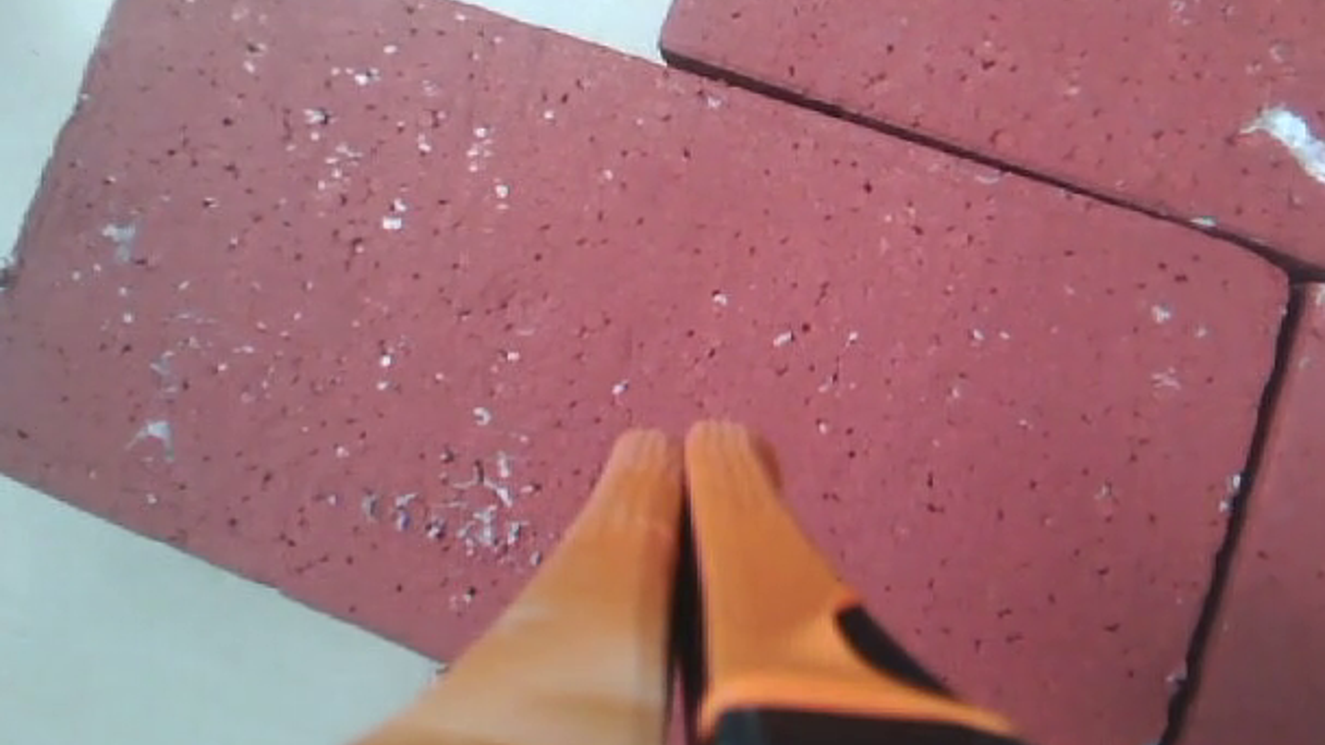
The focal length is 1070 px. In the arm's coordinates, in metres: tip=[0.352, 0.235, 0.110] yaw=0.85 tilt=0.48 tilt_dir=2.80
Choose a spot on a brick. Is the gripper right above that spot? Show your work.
Brick: pixel (375, 245)
Where the gripper would land: (763, 437)
Offset right in the picture ≈ -0.076 m
Offset up in the picture ≈ 0.035 m
Picture right, in the arm's axes = (cos(yaw), sin(yaw)) = (cos(0.85), sin(0.85)) = (0.660, 0.751)
Picture up, in the arm's axes = (-sin(yaw), cos(yaw)) = (-0.751, 0.660)
Move = offset right × picture right + offset up × picture up = -0.076 × (0.660, 0.751) + 0.035 × (-0.751, 0.660) = (-0.076, -0.034) m
Target = tip + move = (0.352, 0.235) + (-0.076, -0.034) = (0.276, 0.201) m
Distance to move = √((-0.076)² + (-0.034)²) = 0.083 m
Lined up (within 0.02 m)? 0.083 ≥ 0.02, so no
